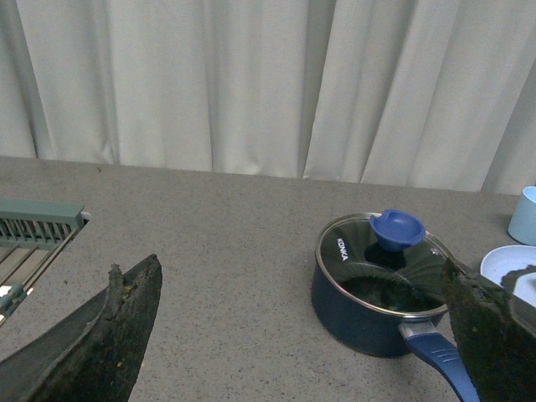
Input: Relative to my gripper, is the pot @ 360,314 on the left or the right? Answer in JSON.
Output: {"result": "right"}
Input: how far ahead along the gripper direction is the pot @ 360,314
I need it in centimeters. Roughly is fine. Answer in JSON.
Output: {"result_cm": 17}
